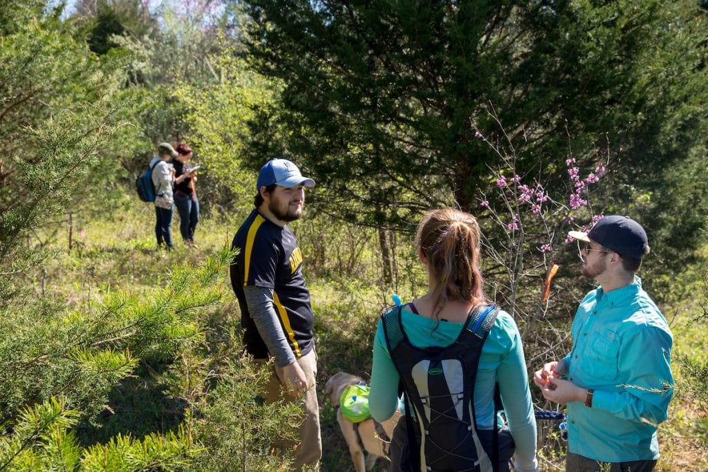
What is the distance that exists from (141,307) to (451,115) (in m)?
4.28

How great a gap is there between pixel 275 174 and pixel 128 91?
569cm

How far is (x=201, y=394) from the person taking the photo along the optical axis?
2.34 meters

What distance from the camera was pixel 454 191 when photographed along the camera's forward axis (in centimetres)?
598

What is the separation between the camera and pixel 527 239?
6.28 metres

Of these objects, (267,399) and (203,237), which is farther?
(203,237)

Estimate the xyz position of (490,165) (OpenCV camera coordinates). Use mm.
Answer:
(1299, -671, 5590)

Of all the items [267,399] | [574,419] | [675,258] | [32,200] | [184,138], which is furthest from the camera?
[184,138]

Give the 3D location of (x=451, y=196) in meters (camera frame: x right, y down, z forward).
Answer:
(1.12, -0.45, 6.77)

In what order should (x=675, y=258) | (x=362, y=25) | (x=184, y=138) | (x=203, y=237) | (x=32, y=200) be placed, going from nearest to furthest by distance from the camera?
(x=32, y=200) < (x=362, y=25) < (x=675, y=258) < (x=203, y=237) < (x=184, y=138)

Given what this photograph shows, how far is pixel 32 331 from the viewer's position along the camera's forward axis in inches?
68.6

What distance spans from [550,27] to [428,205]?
217 cm

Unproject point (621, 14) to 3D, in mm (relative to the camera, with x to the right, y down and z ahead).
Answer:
(2621, -2171, 5746)

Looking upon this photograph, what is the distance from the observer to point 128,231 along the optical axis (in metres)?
12.4

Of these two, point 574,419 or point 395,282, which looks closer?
point 574,419

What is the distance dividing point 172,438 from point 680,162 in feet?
23.0

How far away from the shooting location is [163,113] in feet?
55.7

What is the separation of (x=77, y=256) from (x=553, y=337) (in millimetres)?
7546

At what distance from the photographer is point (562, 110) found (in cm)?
592

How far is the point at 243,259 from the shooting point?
3195 mm

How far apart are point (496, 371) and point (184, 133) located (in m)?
17.4

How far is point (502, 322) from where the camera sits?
6.79 feet

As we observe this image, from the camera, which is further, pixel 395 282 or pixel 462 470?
pixel 395 282
